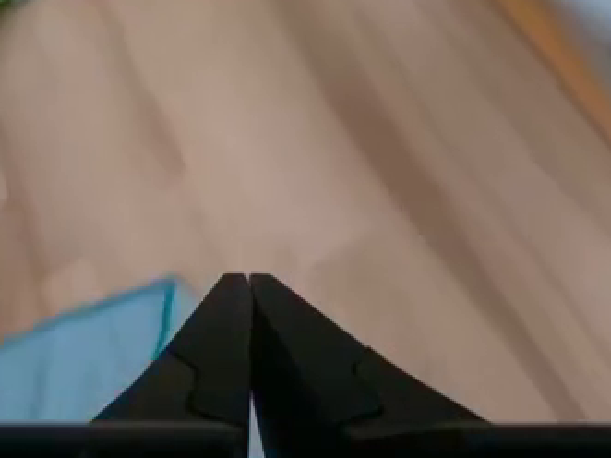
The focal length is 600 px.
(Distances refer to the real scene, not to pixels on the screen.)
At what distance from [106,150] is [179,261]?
0.11 metres

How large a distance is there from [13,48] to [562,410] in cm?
48.0

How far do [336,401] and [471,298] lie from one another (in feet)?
1.06

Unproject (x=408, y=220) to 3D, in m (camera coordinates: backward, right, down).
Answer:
(-0.391, 0.062, -0.006)

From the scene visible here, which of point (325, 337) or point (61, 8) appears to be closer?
point (325, 337)

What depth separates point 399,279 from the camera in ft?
1.26

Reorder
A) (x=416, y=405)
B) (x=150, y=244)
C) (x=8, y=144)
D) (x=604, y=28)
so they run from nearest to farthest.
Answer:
(x=416, y=405) → (x=604, y=28) → (x=150, y=244) → (x=8, y=144)

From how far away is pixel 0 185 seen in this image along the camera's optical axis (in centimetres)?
44.7

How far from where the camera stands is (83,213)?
429mm

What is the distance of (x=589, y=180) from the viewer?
382mm

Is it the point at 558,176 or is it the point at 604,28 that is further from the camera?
the point at 558,176

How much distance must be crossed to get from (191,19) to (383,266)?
24.3cm

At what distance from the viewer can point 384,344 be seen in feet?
1.23

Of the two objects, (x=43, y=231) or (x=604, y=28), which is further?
(x=43, y=231)

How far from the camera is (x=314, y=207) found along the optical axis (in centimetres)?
40.3

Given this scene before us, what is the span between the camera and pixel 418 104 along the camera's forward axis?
41.0 centimetres

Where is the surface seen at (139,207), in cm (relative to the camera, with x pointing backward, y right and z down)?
(-42.3, -12.1, -1.5)

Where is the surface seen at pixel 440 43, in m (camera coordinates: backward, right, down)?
(-0.418, 0.089, -0.126)

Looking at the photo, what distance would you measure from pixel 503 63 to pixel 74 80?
31.8 centimetres

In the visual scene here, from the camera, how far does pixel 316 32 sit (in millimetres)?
436

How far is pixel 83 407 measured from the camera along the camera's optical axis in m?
0.39

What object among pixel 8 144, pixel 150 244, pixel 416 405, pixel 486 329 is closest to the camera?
pixel 416 405

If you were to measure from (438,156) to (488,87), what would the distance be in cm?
5.5
